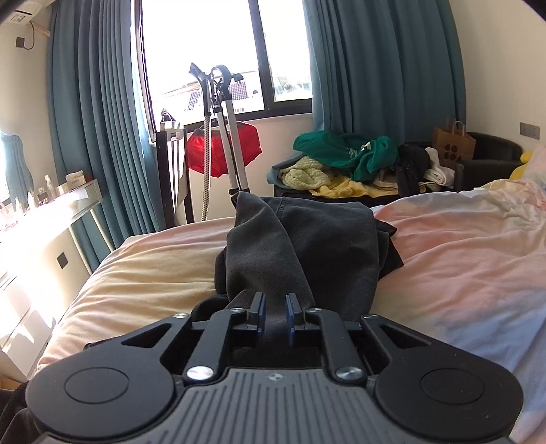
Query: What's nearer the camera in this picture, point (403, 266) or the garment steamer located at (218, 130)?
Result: Point (403, 266).
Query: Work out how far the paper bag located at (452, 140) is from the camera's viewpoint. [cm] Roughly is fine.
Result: About 130 cm.
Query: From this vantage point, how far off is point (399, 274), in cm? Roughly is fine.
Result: About 33 cm.
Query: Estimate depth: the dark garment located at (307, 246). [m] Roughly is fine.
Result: About 0.29 m.
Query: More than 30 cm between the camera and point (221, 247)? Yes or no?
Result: Yes.
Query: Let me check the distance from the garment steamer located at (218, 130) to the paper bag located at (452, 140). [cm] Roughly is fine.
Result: About 146 cm.
